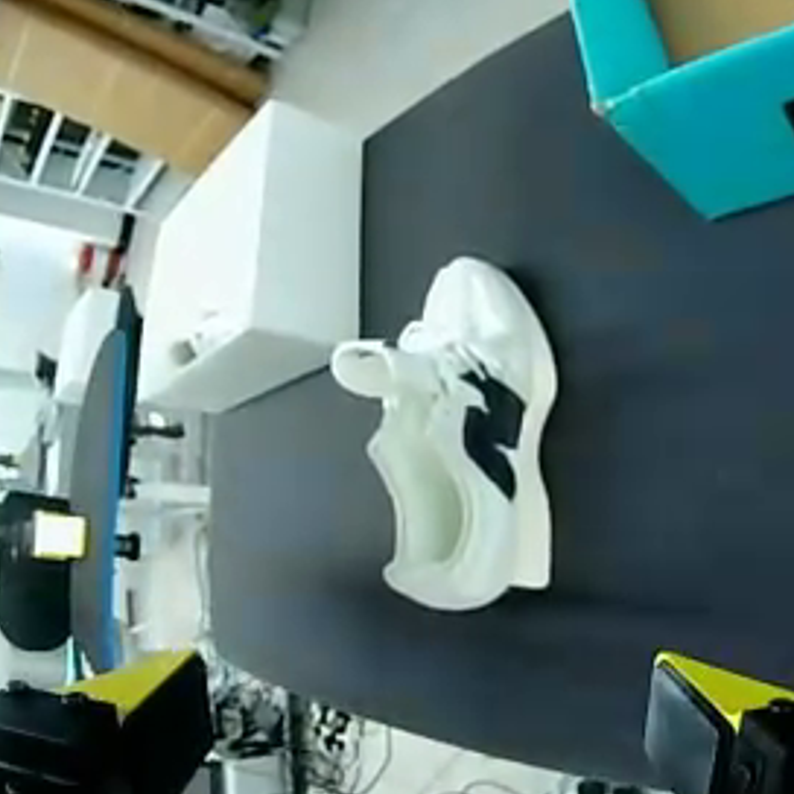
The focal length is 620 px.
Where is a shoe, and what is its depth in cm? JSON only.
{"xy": [456, 445], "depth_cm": 43.2}
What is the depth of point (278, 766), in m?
1.862
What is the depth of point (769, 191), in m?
0.349
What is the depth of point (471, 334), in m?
0.469
